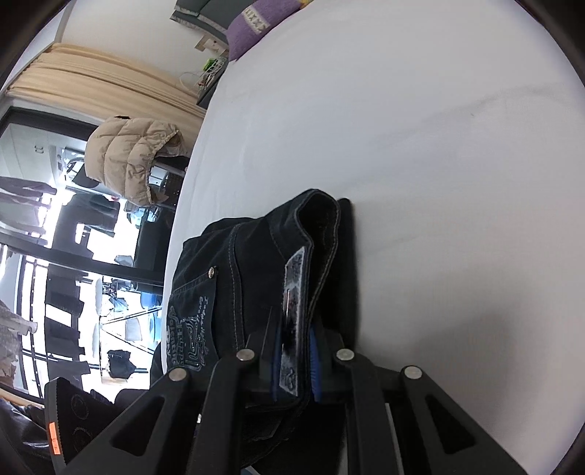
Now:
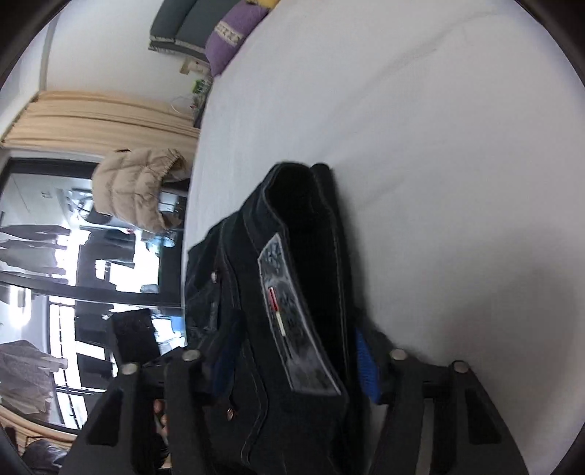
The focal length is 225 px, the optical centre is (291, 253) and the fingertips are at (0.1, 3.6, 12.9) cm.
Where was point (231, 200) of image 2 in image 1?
[236, 199]
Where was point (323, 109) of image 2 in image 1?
[353, 138]
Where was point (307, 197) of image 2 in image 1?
[324, 227]
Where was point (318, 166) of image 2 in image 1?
[343, 201]
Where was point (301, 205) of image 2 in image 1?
[317, 231]
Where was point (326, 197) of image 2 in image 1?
[339, 230]
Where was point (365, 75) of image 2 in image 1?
[403, 119]
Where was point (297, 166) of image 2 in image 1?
[326, 196]
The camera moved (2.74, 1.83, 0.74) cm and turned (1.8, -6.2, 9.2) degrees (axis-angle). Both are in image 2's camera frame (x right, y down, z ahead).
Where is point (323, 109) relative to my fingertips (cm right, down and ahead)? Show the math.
Match in image 1: (353, 138)
Lens distortion: large, but it mostly cancels out here
Without the rotation = (353, 138) rotated by (-1.8, 6.2, -9.2) degrees = (359, 133)
Disparity in x = 359 - 323 = 36 px
Pixels from centre = 359 - 291 = 68 px
Depth = (focal length · move right - pixels from centre · move ahead) / disparity = (225 · 2.74 - 68 · 0.74) / 36 = (616.5 - 50.32) / 36 = 566.18 / 36 = 15.7 cm
Right of the camera ≈ 2.7 cm
Down from the camera ≈ -11.8 cm
From the fingertips = (right, down, depth) - fingertips = (2.7, -11.8, 15.7) - (0.1, 3.6, 12.9) = (2.6, -15.4, 2.8) cm
Is that point where the fingertips would close? no
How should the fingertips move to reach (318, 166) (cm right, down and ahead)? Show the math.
Match in image 1: (343, 201)
Lens distortion: small
Without the rotation = (343, 201) rotated by (-1.8, 6.2, -9.2) degrees = (360, 197)
Disparity in x = 360 - 318 = 42 px
Pixels from centre = 360 - 291 = 69 px
Depth = (focal length · move right - pixels from centre · move ahead) / disparity = (225 · 2.74 - 69 · 0.74) / 42 = (616.5 - 51.06) / 42 = 565.44 / 42 = 13.5 cm
Right of the camera ≈ 1.7 cm
Down from the camera ≈ -5.5 cm
From the fingertips = (right, down, depth) - fingertips = (1.7, -5.5, 13.5) - (0.1, 3.6, 12.9) = (1.6, -9.1, 0.6) cm
Is that point where the fingertips would close? no
